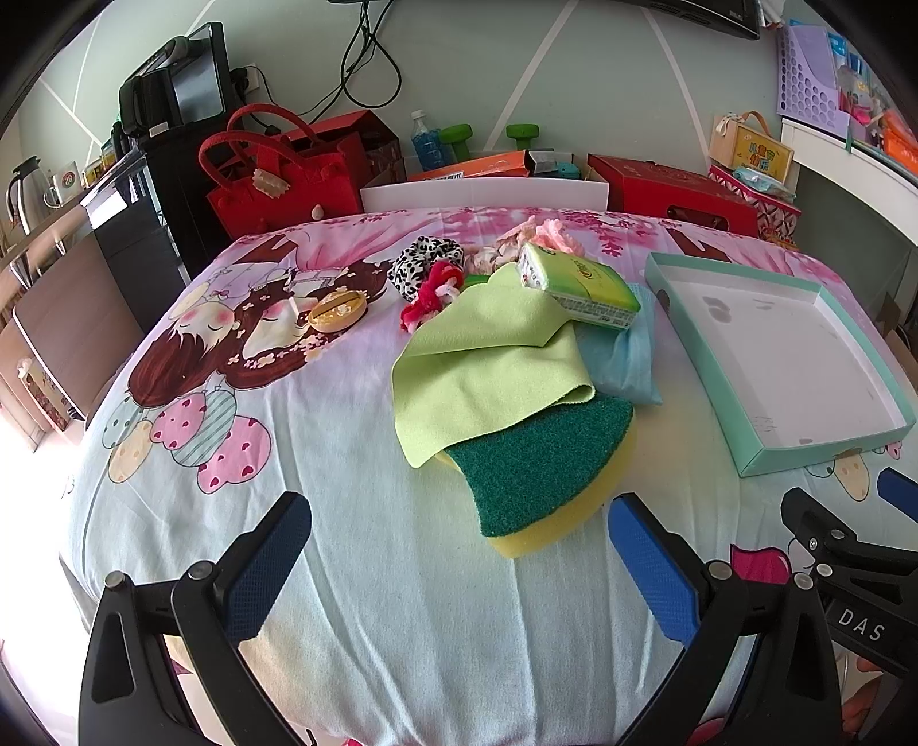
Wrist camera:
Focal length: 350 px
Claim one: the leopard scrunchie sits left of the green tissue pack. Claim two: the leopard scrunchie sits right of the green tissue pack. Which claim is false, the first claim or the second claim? the second claim
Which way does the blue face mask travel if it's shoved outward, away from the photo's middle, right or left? right
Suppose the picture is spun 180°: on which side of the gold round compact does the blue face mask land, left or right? left
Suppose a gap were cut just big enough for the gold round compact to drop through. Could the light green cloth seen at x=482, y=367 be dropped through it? no
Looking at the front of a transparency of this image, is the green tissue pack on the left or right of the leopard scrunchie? right
